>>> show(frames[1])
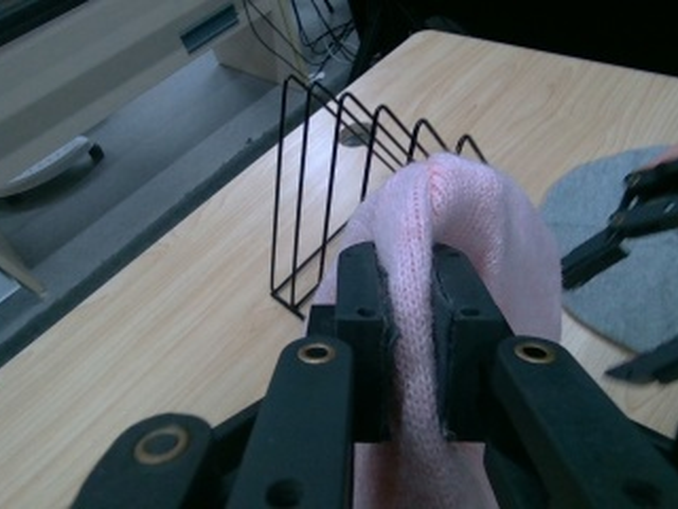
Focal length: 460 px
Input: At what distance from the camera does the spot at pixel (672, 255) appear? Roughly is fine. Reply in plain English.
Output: The spot at pixel (672, 255) is at a depth of 367mm.
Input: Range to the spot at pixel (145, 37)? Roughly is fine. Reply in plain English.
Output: The depth at the spot at pixel (145, 37) is 1320mm.
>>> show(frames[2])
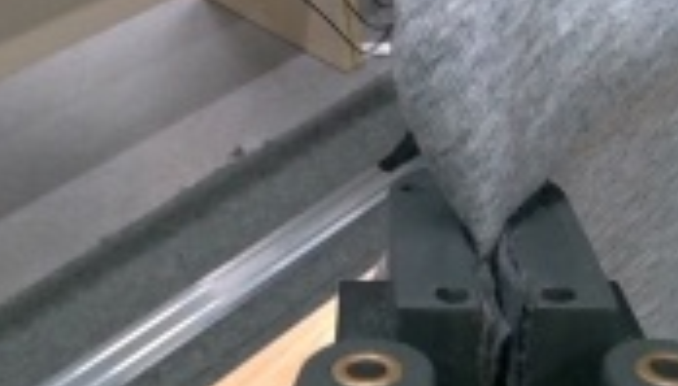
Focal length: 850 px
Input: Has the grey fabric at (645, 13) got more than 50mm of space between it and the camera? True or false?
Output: True
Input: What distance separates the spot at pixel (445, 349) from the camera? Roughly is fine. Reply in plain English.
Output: The spot at pixel (445, 349) sits 80mm from the camera.
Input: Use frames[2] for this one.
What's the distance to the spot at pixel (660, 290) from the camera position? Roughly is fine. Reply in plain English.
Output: The depth of the spot at pixel (660, 290) is 147mm.
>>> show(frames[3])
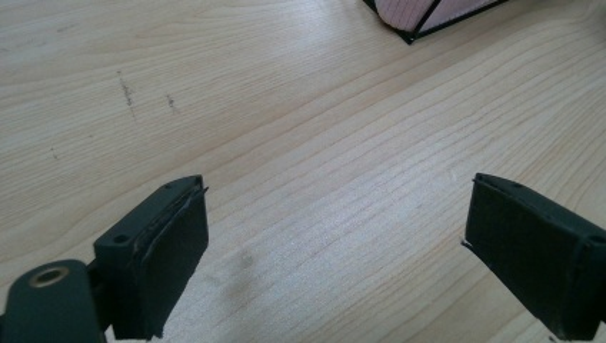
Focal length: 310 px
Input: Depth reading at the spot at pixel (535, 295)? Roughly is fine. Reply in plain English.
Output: In camera coordinates, the spot at pixel (535, 295) has a depth of 70mm.
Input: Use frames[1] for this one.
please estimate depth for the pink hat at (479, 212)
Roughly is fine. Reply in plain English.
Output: The range from the camera to the pink hat at (479, 212) is 108mm.
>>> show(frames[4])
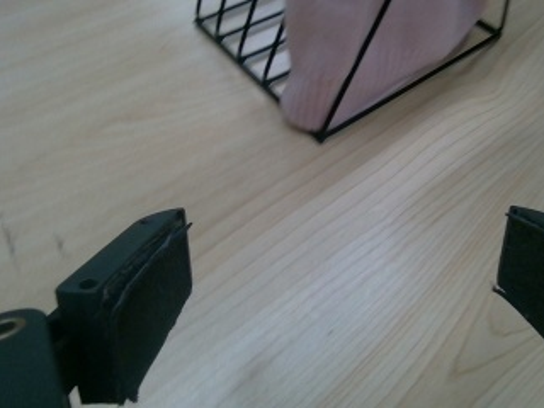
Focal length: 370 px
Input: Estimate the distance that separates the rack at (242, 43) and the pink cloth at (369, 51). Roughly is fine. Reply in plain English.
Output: As the crow flies, the rack at (242, 43) to the pink cloth at (369, 51) is 107mm.
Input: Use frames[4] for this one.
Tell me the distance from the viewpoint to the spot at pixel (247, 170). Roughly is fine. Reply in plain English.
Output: The spot at pixel (247, 170) is at a depth of 221mm.
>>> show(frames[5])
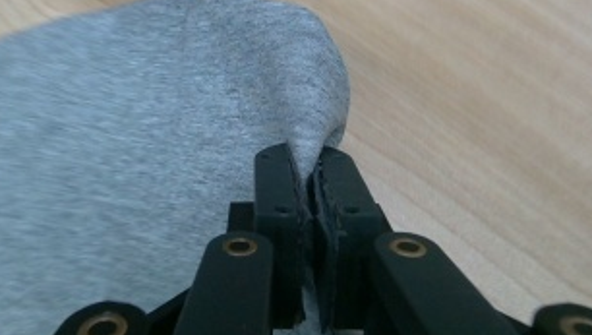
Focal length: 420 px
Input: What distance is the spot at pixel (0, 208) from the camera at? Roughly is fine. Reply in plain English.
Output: The spot at pixel (0, 208) lies at roughly 130mm from the camera.
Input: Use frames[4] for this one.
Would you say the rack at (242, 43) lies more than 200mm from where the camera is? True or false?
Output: True
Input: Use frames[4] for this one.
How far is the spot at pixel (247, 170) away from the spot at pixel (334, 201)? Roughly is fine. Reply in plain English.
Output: The straight-line distance between the spot at pixel (247, 170) and the spot at pixel (334, 201) is 55mm.
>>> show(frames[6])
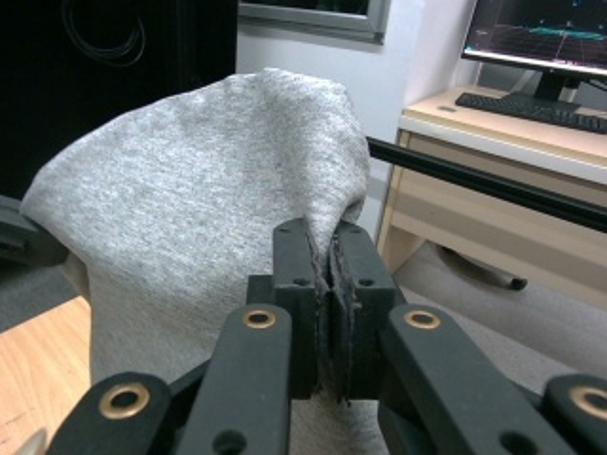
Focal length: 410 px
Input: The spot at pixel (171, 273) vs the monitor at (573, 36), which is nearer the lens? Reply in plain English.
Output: In the comparison between the spot at pixel (171, 273) and the monitor at (573, 36), the closer to the camera is the spot at pixel (171, 273).
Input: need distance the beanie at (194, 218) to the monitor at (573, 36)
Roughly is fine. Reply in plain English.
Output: The segment joining the beanie at (194, 218) and the monitor at (573, 36) has a length of 1566mm.
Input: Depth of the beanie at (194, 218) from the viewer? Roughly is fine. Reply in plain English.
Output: By my estimate, the beanie at (194, 218) is 144mm from the camera.
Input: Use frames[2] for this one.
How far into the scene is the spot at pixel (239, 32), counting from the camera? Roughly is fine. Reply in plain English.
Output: The image puts the spot at pixel (239, 32) at a depth of 1973mm.
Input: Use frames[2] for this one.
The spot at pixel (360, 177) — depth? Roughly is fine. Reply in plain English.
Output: The distance from the camera to the spot at pixel (360, 177) is 1544mm.
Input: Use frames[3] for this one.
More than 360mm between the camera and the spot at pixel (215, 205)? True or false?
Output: False
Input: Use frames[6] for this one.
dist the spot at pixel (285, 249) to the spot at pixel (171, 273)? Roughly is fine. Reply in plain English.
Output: The vector from the spot at pixel (285, 249) to the spot at pixel (171, 273) has a length of 59mm.
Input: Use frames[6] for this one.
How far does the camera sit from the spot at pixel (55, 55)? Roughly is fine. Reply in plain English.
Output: Measured from the camera, the spot at pixel (55, 55) is 1239mm away.
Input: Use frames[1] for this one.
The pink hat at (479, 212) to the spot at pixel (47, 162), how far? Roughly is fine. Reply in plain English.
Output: From the pink hat at (479, 212) to the spot at pixel (47, 162) it is 1899mm.
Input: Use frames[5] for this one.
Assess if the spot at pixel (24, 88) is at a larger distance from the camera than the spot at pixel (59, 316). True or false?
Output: True
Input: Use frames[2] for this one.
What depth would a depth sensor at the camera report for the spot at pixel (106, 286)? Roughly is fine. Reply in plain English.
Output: Measured from the camera, the spot at pixel (106, 286) is 1409mm away.
